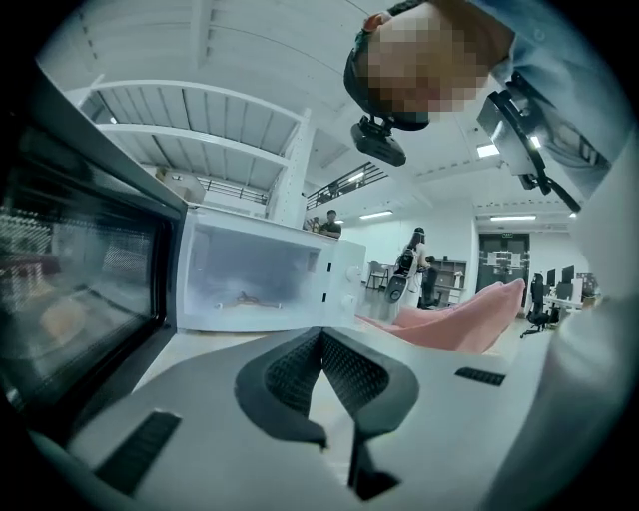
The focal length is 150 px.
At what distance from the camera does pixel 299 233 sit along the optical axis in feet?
1.078

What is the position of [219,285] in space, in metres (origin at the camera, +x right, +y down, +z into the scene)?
(-0.347, 0.103, 0.458)

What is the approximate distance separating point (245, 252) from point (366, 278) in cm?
415.6

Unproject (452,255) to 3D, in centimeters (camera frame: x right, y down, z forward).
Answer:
(302.8, -0.5, 277.6)

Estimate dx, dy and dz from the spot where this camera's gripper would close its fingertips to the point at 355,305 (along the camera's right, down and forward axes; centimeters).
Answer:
(8.5, 7.5, 26.2)

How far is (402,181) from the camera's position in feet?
8.257

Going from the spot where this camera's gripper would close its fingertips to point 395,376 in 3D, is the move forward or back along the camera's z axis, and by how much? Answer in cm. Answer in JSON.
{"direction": "back", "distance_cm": 6.1}

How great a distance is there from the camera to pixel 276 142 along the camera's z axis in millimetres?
1155

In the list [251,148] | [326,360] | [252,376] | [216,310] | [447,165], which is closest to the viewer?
[252,376]

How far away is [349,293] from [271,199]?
114.2 centimetres

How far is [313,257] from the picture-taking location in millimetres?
390

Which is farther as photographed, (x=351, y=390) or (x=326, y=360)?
(x=326, y=360)

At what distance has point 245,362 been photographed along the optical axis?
60 millimetres

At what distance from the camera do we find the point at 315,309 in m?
0.365

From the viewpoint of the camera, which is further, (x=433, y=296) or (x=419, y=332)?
(x=433, y=296)

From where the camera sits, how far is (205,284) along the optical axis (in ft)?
1.374

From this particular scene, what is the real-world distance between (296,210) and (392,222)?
12.039 ft

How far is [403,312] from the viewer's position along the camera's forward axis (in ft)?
3.049

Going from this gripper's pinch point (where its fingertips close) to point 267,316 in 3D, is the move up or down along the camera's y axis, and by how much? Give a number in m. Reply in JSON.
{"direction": "down", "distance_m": 0.083}

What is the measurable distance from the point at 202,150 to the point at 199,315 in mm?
1063

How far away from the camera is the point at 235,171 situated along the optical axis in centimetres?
100.1

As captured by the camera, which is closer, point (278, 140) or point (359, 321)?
point (359, 321)

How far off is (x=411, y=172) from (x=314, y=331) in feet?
11.549

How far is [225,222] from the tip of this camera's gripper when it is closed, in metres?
0.257

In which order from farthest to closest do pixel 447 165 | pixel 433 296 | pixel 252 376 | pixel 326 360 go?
pixel 433 296 → pixel 447 165 → pixel 326 360 → pixel 252 376

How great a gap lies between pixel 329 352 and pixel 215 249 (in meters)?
0.509

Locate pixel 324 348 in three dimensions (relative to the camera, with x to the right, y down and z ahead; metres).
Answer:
(0.004, 0.065, 0.096)
